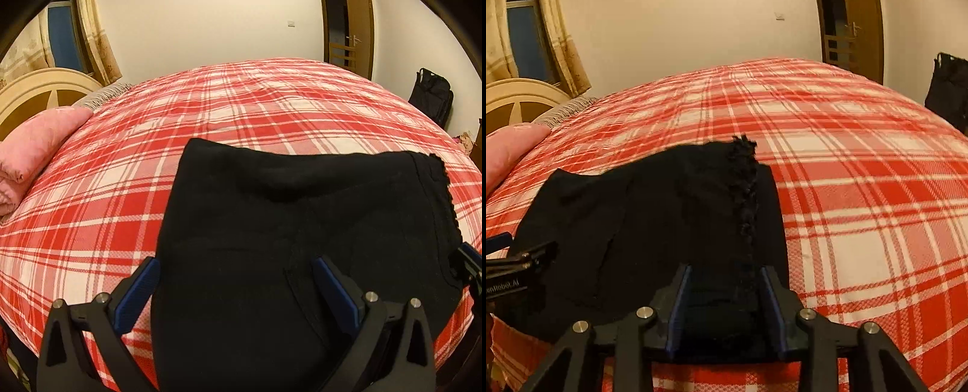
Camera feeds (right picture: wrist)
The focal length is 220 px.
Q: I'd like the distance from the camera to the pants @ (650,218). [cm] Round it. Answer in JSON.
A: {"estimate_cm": 17}
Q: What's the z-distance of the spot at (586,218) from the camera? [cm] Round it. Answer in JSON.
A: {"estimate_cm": 18}
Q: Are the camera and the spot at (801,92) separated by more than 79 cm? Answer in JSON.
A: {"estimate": false}
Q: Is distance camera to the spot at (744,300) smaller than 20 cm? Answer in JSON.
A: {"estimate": true}
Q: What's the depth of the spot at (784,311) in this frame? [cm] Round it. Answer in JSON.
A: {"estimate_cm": 7}
